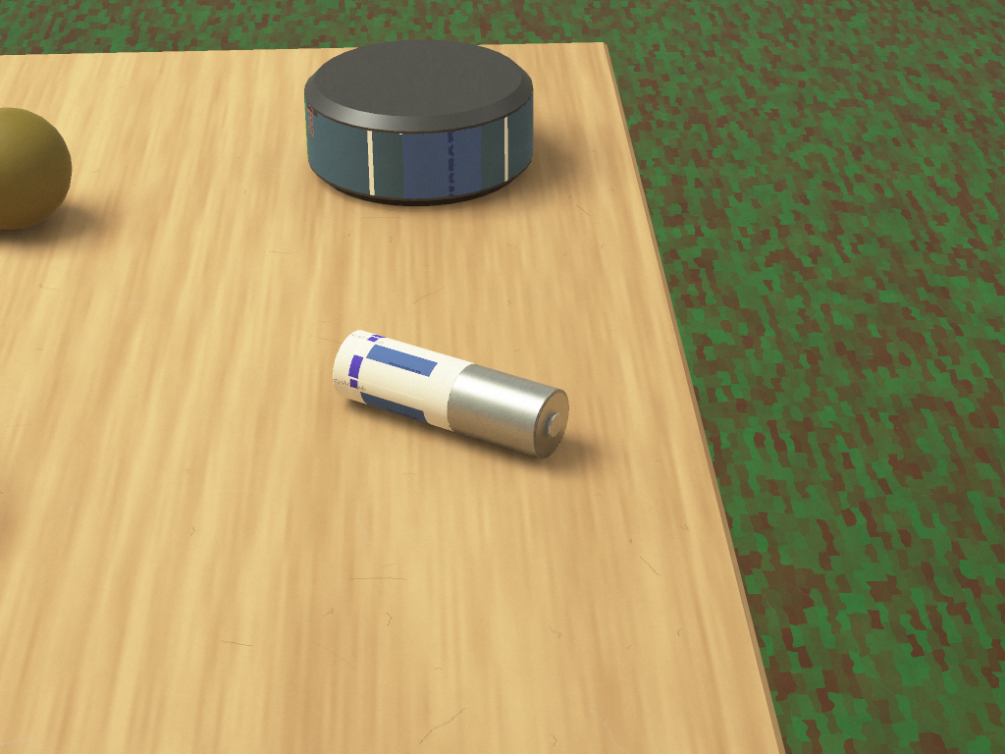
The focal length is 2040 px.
- When you look at this photo, can you tell me which of the two, the can at [419, 122] or the battery at [451, 394], is positioned farther away from the camera that took it?
- The can.
- When you look at this photo, can you tell me which of the two, the point at [735, 592] or the point at [644, 142], is positioned farther away from the camera that took it?
- The point at [644, 142].
- When you look at this photo, can you tell me which of the two, the point at [576, 37] or the point at [490, 437], is positioned farther away from the camera that took it?
- The point at [576, 37].
- When you look at this photo, can you tell me which of the two, the point at [164, 48] or the point at [410, 380], is positioned farther away from the camera that took it?
- The point at [164, 48].
- Work out how far the point at [957, 706] is from the camera's viewpoint. No need to be exact.
- 197 cm.
